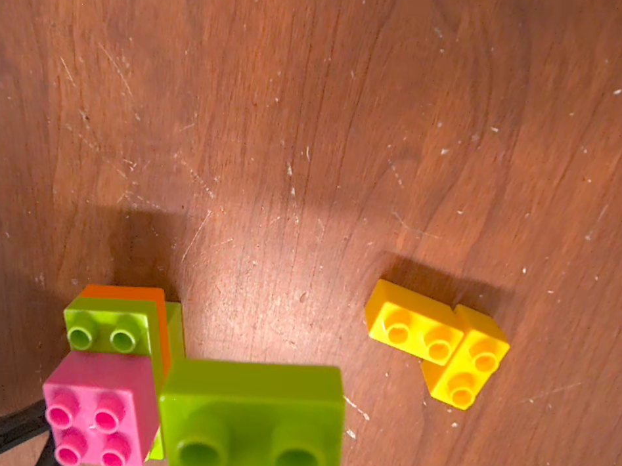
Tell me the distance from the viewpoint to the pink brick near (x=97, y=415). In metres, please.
In camera coordinates, the pink brick near (x=97, y=415) has a depth of 0.140 m.
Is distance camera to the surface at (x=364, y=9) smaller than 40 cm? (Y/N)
Y
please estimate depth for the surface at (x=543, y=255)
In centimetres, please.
Measured from the camera, the surface at (x=543, y=255) is 18.0 cm away.
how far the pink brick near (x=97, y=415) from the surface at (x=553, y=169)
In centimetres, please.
The vector from the pink brick near (x=97, y=415) to the surface at (x=553, y=169) has a length of 17.9 cm.
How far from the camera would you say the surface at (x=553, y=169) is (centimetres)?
In this image, the depth of the surface at (x=553, y=169) is roughly 17.0 cm.
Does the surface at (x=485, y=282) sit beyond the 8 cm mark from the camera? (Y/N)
Y
